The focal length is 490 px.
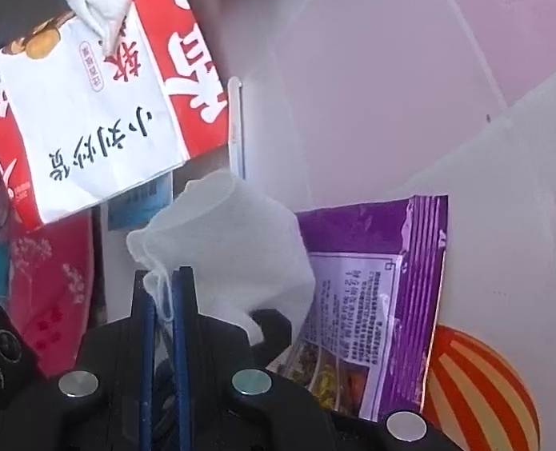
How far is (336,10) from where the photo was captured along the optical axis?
0.182 m

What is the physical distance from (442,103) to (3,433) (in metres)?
0.138

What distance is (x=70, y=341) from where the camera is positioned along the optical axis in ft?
6.333

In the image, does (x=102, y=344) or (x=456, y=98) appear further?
(x=456, y=98)

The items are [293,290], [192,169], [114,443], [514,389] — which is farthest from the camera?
[192,169]

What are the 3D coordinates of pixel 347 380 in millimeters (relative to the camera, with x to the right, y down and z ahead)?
(25, 53, 163)

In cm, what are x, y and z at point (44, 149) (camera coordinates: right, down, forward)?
(-14.5, -4.7, 28.1)

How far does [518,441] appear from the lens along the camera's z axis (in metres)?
0.113

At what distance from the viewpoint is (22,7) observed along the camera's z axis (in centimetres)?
185.5

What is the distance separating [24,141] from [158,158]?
0.336 feet

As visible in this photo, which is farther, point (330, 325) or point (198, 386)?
point (330, 325)

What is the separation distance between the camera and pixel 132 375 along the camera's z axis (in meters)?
0.087

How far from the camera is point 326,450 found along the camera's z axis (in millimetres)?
71

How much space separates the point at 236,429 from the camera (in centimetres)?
7.9

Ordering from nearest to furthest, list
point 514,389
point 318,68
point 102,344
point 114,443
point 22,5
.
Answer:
point 114,443, point 102,344, point 514,389, point 318,68, point 22,5

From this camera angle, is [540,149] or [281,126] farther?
[281,126]

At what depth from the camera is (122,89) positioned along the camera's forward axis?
0.858 feet

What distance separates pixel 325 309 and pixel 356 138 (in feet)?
0.203

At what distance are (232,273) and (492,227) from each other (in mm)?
78

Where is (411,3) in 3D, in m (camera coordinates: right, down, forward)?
(0.047, -0.071, 0.148)

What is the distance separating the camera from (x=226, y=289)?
0.499 ft

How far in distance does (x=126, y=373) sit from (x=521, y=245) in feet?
0.326

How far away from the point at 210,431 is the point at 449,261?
0.296ft
